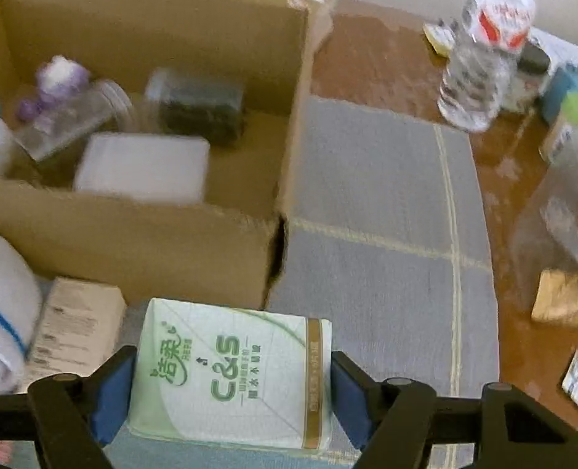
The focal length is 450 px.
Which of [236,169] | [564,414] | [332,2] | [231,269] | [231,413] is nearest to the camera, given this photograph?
[231,413]

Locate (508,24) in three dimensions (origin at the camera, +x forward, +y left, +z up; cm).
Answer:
(33.2, -19.4, 18.0)

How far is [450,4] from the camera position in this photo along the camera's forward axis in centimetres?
104.2

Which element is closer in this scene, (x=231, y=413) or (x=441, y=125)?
(x=231, y=413)

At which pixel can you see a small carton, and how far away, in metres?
(80,316), 0.228 metres

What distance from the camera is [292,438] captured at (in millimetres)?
111

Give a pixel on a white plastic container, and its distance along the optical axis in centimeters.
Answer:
(144,166), 28.3 centimeters

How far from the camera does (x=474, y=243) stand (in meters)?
0.334

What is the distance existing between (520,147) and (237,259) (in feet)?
1.201

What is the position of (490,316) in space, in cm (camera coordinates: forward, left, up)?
(29.3, -14.1, -5.5)

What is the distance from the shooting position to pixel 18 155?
0.307 m

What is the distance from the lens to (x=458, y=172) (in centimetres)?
38.3

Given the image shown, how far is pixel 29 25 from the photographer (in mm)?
334

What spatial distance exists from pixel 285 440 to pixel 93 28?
0.364 m

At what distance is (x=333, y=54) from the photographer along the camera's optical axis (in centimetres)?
48.5

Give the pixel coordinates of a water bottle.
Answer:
[489, 27]

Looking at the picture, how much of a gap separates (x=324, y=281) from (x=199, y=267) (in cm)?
10.5

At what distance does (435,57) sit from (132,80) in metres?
0.368

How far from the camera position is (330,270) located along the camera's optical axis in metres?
0.299

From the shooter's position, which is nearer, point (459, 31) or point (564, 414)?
point (564, 414)
